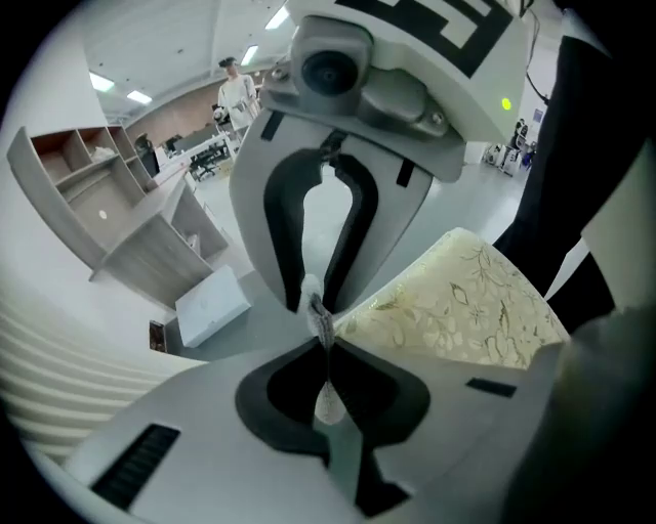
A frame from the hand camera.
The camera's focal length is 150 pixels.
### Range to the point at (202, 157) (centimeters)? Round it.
267

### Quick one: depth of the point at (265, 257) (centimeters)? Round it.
9

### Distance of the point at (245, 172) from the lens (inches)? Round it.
3

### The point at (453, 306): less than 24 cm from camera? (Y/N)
Y

